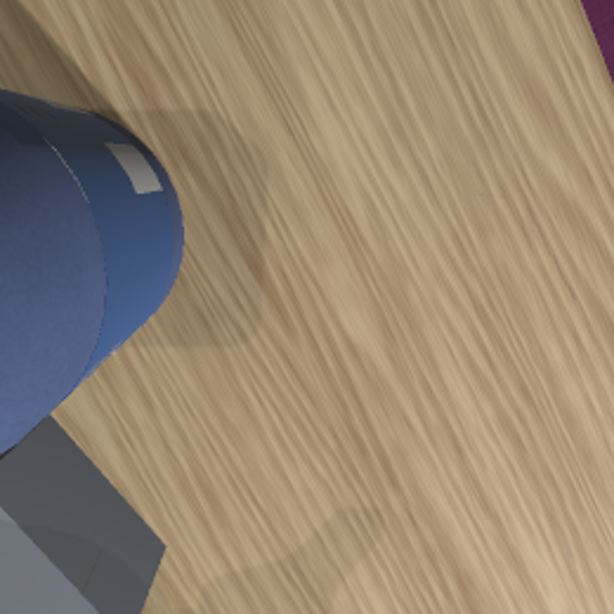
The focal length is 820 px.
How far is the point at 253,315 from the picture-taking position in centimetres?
19.3

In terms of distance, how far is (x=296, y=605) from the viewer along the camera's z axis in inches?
8.11

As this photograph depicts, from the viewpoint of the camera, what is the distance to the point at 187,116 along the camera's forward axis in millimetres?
186

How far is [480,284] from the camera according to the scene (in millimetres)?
192

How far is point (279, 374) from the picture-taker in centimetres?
19.6

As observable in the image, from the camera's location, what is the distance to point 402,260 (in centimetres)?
19.1

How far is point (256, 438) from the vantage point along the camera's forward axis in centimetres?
19.8
